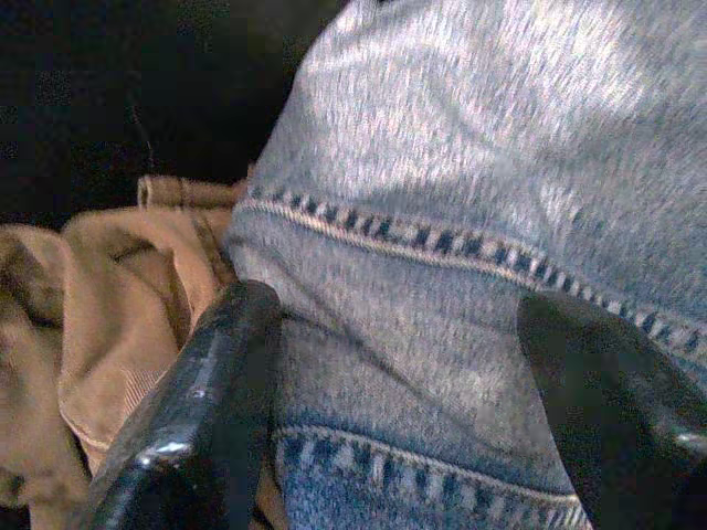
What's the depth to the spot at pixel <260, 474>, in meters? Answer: 0.083
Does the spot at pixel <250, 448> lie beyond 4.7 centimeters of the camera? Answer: yep
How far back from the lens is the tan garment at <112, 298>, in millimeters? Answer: 107
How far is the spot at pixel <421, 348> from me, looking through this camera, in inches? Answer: 3.9
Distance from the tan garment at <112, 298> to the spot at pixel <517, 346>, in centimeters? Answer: 9.6
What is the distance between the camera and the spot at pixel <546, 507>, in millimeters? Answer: 98
